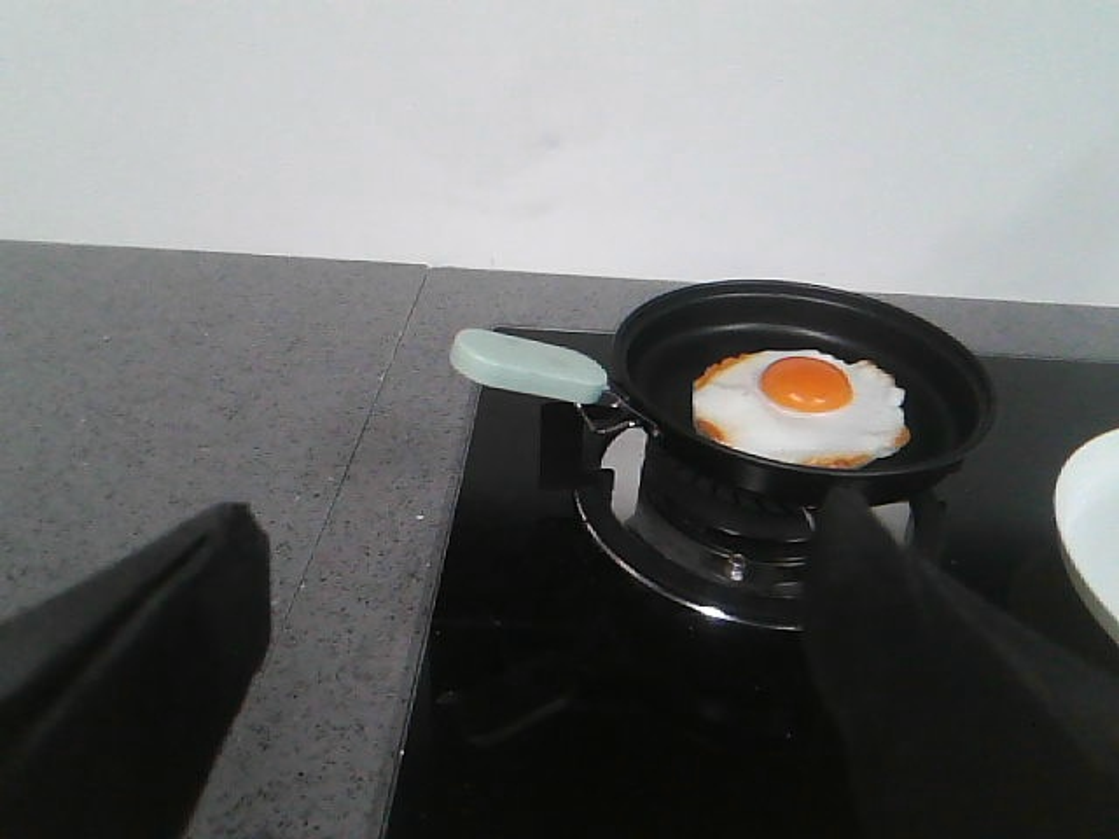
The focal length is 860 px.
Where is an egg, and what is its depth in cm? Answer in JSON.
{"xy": [791, 406], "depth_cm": 37.8}
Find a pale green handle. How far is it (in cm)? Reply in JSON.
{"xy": [507, 362], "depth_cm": 32.2}
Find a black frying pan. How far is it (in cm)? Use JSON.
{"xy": [689, 327], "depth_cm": 45.0}
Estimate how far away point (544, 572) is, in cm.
38.9
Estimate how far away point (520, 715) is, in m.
0.32
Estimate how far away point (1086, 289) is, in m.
0.67
